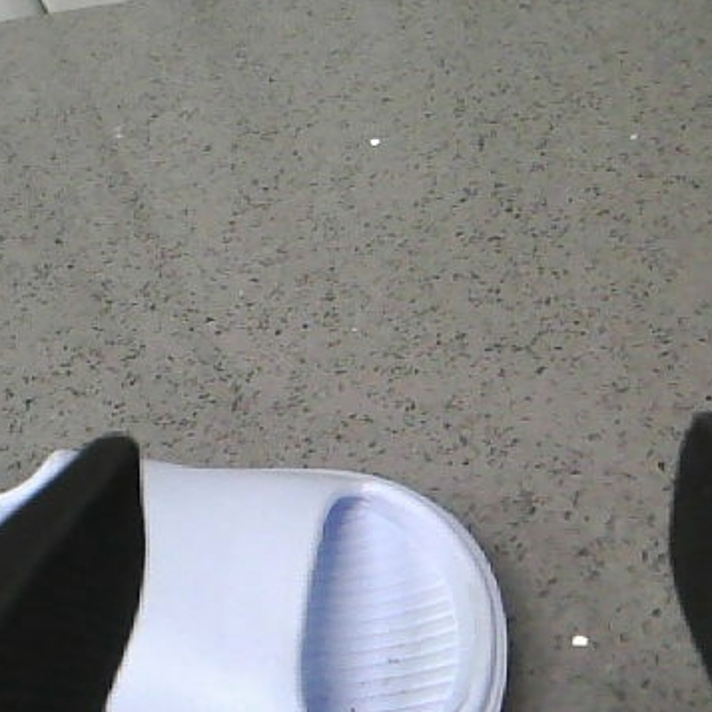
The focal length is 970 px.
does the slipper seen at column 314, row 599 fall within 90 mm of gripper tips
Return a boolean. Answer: false
